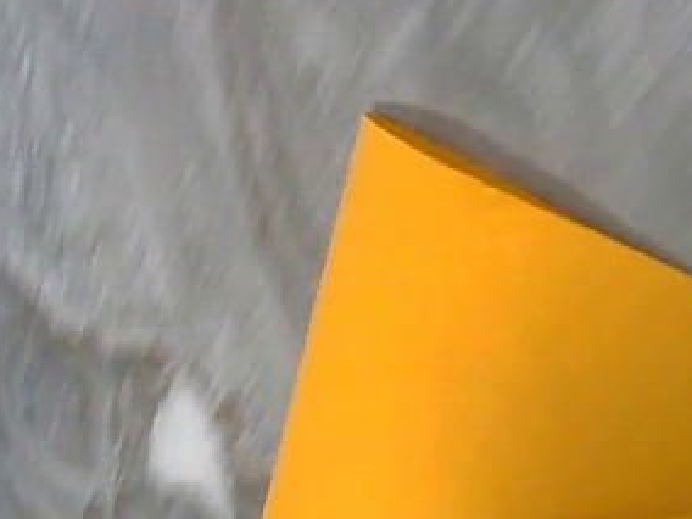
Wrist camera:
Nearer to camera: pixel (369,439), or pixel (88,352)? Answer in a sentence. Answer: Pixel (369,439) is closer to the camera.
Of the two, pixel (605,515) and pixel (374,437), which one is farther back? Answer in a sentence. Answer: Pixel (374,437), it's more distant.
Give the 3D distance separating pixel (369,439) and pixel (88,352). Answer in centimetres. A rough figure will do. Tell me briefly. Answer: Roughly 7 cm.
Quick one: depth of pixel (539,254), in centimetres? A rough figure will do. Answer in a sentence. Answer: Its depth is about 8 cm.
Please tell me the depth of pixel (383,101) as seen from the camera. Answer in centimetres. A rough figure will do. Answer in a sentence. Answer: It's 10 cm away.
Give me the direct distance from pixel (605,515) to pixel (347,405). Answer in centimetres. A rough figure will do. Tell me briefly. Answer: approx 3 cm
